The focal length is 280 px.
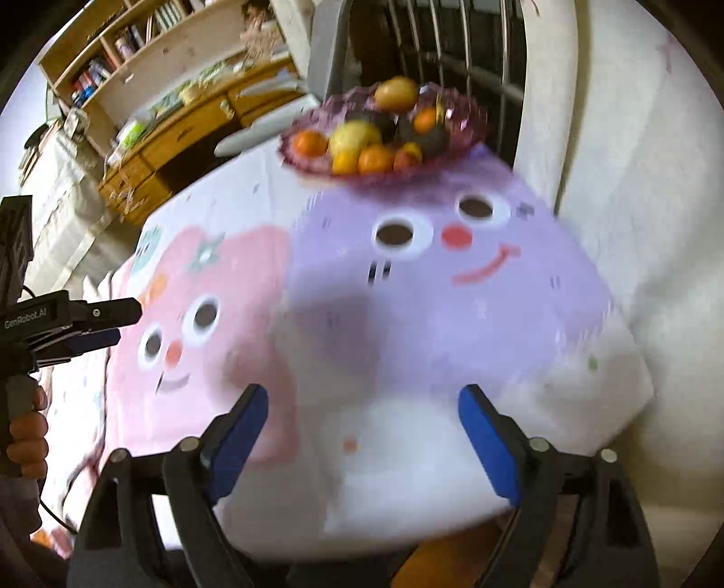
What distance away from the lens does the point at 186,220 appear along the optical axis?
421 millimetres

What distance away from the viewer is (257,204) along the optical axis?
37.6 cm

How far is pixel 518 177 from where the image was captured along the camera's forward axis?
0.292 meters

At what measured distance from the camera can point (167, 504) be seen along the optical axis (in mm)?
214

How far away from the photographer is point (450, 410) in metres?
0.208

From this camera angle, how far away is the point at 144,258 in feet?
1.367

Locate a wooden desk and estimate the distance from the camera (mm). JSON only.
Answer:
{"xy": [180, 130], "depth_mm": 844}

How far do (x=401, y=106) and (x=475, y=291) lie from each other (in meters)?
0.287

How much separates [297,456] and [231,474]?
0.167 metres

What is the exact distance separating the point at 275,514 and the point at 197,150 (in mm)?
1826

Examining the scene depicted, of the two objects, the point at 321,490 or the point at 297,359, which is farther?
the point at 297,359

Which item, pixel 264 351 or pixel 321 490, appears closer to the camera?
pixel 321 490

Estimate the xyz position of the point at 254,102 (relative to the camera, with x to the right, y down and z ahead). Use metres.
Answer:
(-0.467, -0.899, 0.883)

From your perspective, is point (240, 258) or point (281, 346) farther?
point (240, 258)

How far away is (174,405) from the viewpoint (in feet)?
0.876

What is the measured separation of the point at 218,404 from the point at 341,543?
0.186m

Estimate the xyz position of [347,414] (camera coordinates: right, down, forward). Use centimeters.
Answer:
(-1.3, 8.9, 22.5)

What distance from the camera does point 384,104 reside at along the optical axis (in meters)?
0.318
